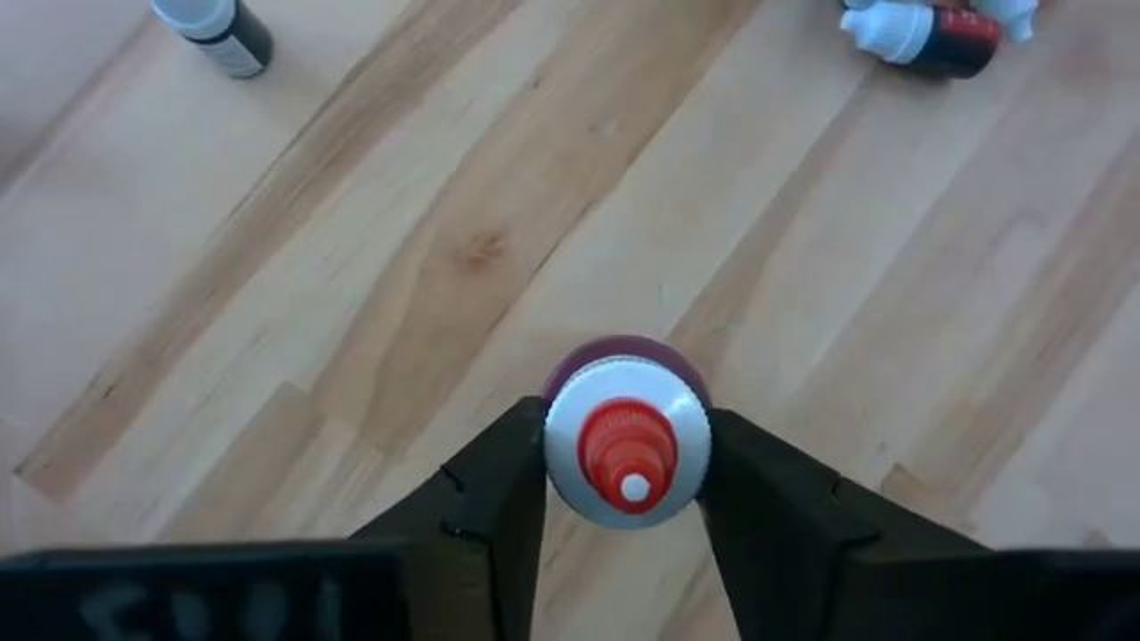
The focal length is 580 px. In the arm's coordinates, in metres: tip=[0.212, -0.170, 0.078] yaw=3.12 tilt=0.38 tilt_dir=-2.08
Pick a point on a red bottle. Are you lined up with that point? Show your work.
Red bottle: at (626, 444)
Going straight down, the gripper lands at: (628, 428)
Offset right in the picture: about -0.006 m
Offset up in the picture: about 0.002 m
Picture right, in the arm's axes = (cos(yaw), sin(yaw)) = (cos(3.12), sin(3.12)) = (-1.000, 0.022)
Picture up, in the arm's axes = (-sin(yaw), cos(yaw)) = (-0.022, -1.000)
Move = offset right * picture right + offset up * picture up = -0.006 * (-1.000, 0.022) + 0.002 * (-0.022, -1.000) = (0.006, -0.002) m
Goal = tip + move = (0.212, -0.170) + (0.006, -0.002) = (0.218, -0.172) m
Distance to move = sqrt(0.006^2 + (-0.002)^2) = 0.006 m
Lined up (within 0.02 m)? 0.006 < 0.02, so yes
